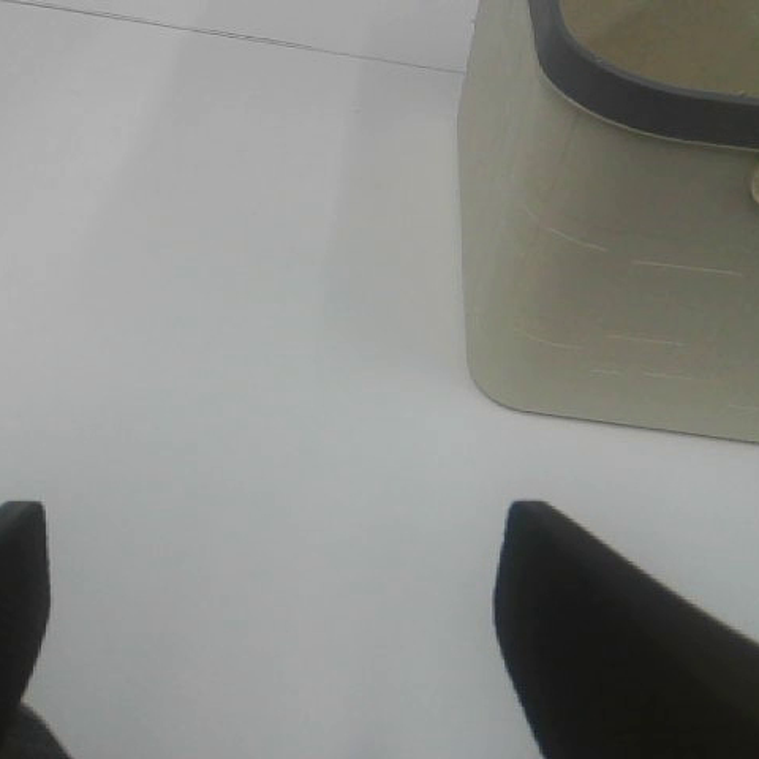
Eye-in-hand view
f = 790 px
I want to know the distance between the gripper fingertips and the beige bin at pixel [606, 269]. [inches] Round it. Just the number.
11
